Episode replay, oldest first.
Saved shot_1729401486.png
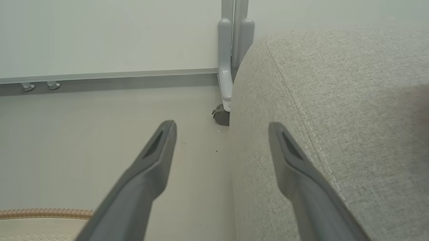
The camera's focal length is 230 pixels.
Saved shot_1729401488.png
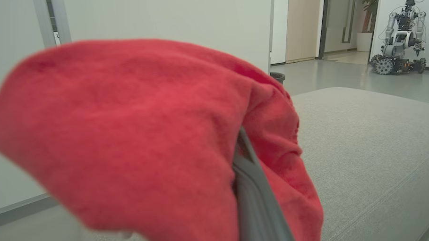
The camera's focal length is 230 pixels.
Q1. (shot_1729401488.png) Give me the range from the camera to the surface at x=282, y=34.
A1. 351.6 cm.

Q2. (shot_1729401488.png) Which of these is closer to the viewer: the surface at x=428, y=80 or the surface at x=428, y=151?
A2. The surface at x=428, y=151.

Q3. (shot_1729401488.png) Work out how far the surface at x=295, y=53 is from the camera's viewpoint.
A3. 384.5 cm.

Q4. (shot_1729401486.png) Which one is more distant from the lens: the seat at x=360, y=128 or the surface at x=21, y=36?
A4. The surface at x=21, y=36.

